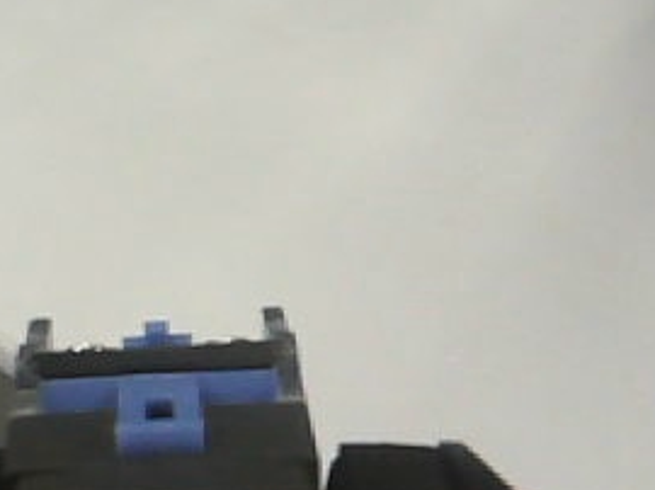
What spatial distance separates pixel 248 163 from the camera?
0.643 metres

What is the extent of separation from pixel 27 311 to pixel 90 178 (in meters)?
0.092

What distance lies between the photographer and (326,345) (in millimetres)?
567

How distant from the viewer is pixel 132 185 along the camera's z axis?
2.058 feet

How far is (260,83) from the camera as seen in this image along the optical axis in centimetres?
68.5

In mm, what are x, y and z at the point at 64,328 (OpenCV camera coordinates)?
(-126, 41, 566)

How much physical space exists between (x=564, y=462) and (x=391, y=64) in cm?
26.5

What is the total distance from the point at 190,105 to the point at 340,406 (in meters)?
0.212

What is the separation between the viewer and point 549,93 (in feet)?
2.267

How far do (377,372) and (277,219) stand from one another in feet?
0.338

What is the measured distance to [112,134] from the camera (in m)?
0.651

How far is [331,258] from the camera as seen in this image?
23.71 inches

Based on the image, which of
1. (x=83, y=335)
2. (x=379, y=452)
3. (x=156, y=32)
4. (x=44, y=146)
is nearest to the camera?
(x=379, y=452)

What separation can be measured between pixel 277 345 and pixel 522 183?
1.746 feet

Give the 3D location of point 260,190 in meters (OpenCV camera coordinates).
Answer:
(-0.035, -0.029, 0.630)

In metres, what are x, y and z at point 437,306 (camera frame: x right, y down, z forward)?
(0.052, 0.030, 0.587)

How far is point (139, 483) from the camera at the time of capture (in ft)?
0.339

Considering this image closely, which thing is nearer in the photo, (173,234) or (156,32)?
(173,234)

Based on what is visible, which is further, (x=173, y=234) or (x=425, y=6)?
(x=425, y=6)

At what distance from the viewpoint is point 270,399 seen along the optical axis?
11.7 cm

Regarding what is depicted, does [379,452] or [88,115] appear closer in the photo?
[379,452]

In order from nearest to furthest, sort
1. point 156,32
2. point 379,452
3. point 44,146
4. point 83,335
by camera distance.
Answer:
point 379,452 → point 83,335 → point 44,146 → point 156,32

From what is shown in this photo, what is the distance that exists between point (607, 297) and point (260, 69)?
9.16 inches
